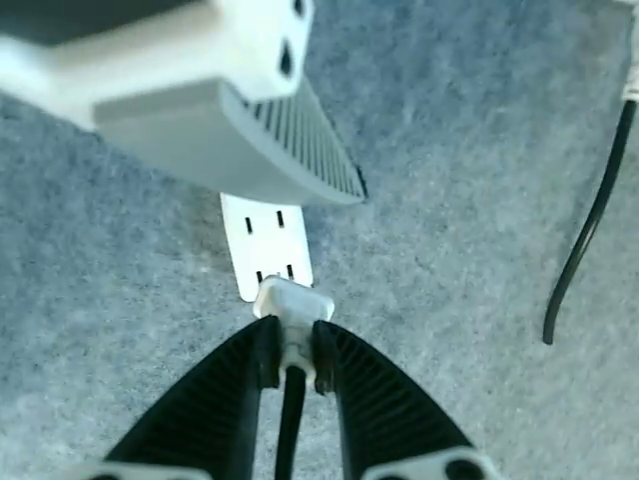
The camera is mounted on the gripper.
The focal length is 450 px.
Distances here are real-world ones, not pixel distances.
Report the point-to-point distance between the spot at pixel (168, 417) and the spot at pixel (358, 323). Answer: 0.175 m.
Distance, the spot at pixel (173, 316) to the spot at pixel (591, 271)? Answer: 0.278 m.
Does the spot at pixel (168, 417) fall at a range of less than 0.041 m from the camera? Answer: No.
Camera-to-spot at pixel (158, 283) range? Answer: 0.205 m.
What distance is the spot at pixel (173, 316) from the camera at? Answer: 0.212 m.
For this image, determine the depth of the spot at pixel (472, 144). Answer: 0.242 m.
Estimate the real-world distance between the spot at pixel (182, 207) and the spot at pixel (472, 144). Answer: 0.153 m.
